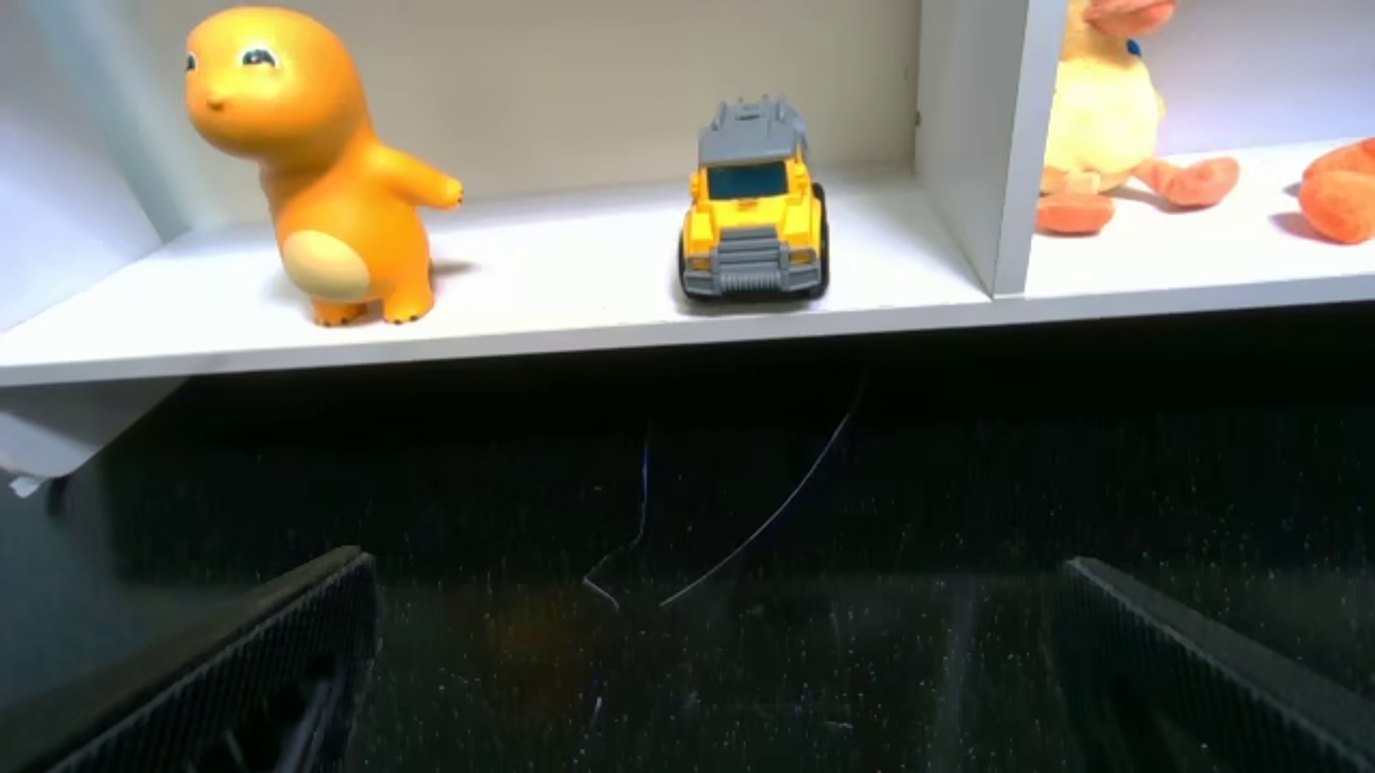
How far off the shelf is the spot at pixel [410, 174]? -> ~0.066 meters
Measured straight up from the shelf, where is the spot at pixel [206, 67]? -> ~0.123 meters
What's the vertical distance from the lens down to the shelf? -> ~0.147 meters
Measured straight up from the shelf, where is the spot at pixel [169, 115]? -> ~0.078 meters
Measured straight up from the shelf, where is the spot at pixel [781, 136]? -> ~0.065 meters
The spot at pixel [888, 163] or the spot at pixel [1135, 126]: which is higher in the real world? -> The spot at pixel [1135, 126]
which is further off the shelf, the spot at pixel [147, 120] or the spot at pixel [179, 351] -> The spot at pixel [147, 120]
